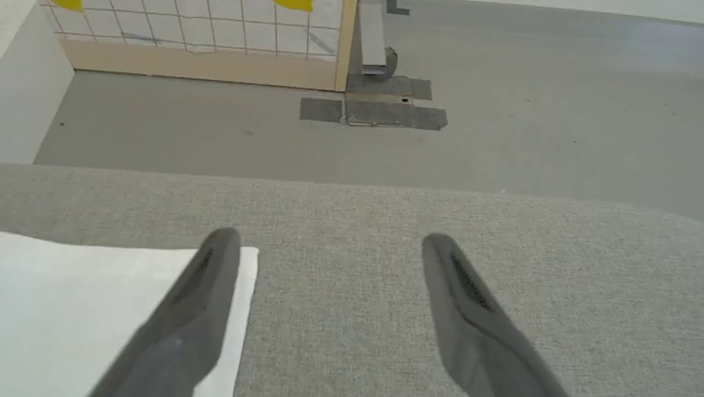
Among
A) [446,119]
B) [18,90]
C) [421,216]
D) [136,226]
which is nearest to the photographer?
[136,226]

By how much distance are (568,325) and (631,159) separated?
26.51 inches

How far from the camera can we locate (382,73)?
80.0 centimetres

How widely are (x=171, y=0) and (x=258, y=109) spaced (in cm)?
21.3

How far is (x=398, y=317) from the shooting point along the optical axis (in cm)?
23.7

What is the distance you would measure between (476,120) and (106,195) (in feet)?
2.205

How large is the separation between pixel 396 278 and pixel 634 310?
0.433 feet

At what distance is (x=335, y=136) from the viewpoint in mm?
765

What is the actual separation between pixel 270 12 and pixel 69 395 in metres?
0.613

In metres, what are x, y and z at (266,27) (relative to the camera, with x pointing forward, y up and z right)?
(0.707, 0.263, -0.131)

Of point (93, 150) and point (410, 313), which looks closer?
point (410, 313)

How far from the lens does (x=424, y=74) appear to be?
2.848 ft

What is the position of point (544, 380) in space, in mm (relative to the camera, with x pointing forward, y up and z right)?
(70, -27, 28)

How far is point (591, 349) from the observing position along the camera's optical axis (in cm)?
24.4

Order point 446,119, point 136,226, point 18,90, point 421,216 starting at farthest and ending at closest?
point 446,119 → point 18,90 → point 421,216 → point 136,226

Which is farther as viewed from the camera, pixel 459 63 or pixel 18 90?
pixel 459 63

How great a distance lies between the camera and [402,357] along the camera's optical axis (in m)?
0.224

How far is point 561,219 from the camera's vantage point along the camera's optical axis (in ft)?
0.977

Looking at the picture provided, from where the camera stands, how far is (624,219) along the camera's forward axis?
311 mm

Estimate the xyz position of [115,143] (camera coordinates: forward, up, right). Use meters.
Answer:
(0.718, 0.088, -0.381)

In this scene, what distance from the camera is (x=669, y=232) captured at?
0.311m

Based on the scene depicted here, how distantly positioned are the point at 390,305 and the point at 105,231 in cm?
15.9

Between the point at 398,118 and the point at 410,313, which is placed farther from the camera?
the point at 398,118
